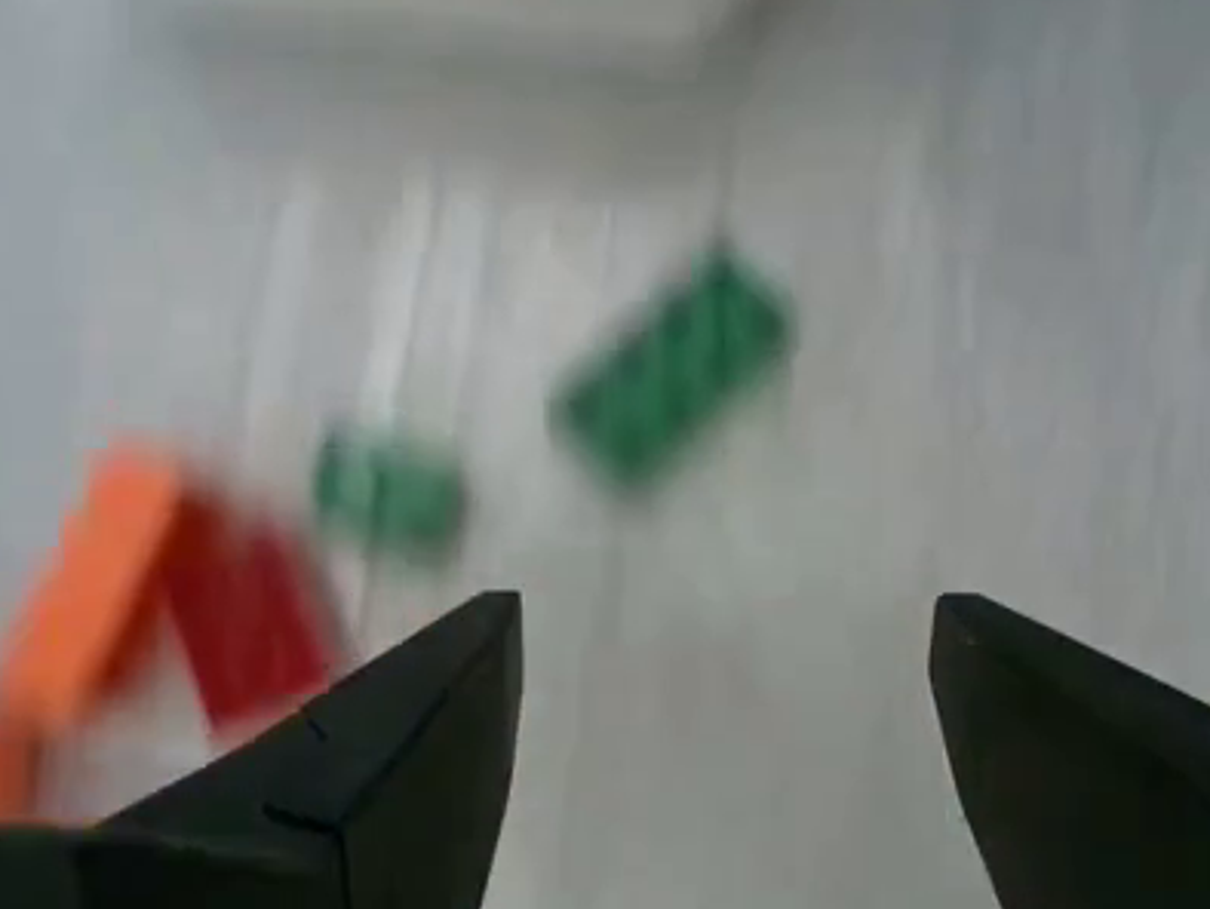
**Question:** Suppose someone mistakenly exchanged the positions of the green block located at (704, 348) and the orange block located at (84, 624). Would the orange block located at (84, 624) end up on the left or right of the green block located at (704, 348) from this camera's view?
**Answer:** right

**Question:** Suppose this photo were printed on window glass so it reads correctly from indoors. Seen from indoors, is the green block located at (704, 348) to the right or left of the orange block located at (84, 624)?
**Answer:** right

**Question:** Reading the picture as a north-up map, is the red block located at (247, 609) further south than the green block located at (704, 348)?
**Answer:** yes

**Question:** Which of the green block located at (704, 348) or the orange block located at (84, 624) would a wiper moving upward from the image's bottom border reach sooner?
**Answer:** the orange block

